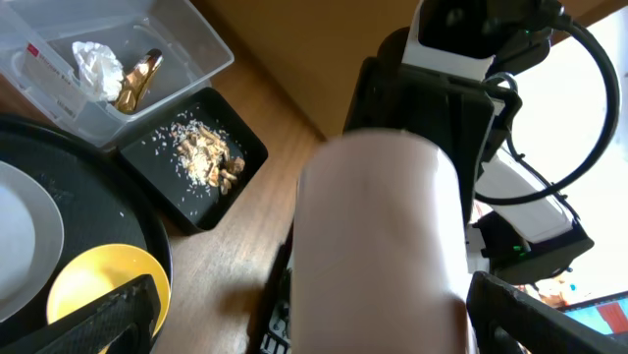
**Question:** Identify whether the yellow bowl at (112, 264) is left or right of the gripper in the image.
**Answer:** Left, no doubt.

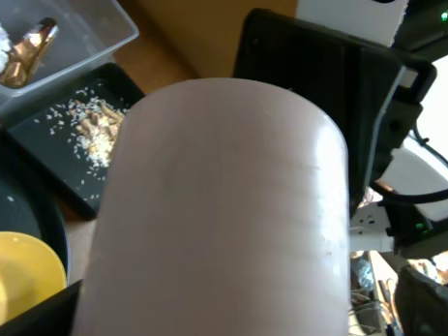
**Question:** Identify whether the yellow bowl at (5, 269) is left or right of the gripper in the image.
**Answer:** Left, no doubt.

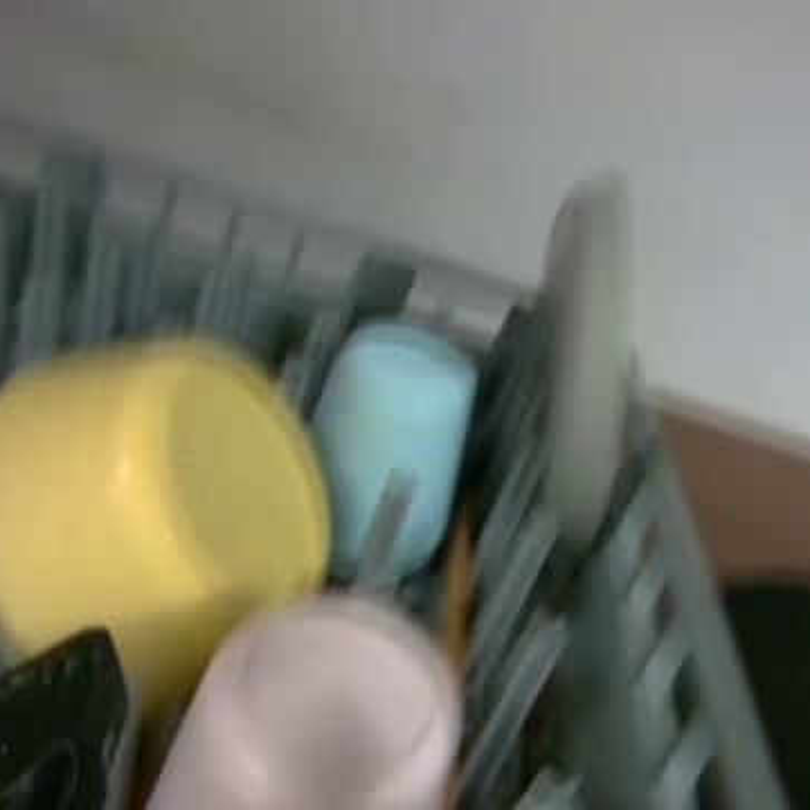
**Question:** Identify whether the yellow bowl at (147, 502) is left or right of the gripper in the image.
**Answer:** Left, no doubt.

